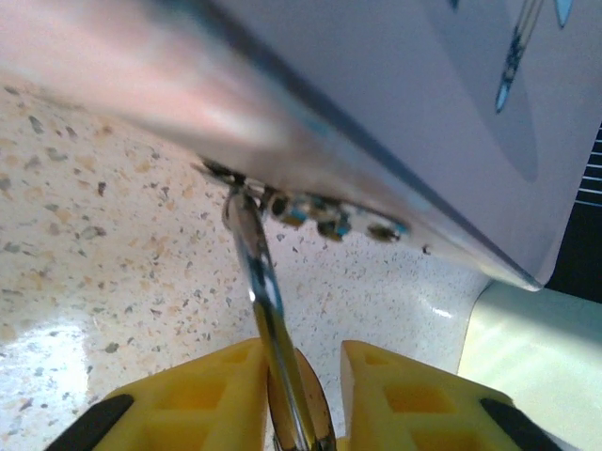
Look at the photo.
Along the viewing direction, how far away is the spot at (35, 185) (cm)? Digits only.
8.4
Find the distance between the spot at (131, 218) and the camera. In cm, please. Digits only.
10.3
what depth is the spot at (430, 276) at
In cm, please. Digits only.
28.6
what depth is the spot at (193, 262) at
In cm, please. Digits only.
12.2
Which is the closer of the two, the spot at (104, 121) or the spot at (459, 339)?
spot at (104, 121)
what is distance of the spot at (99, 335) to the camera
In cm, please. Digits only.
10.5
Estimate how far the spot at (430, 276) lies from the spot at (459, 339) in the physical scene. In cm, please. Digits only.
15.8
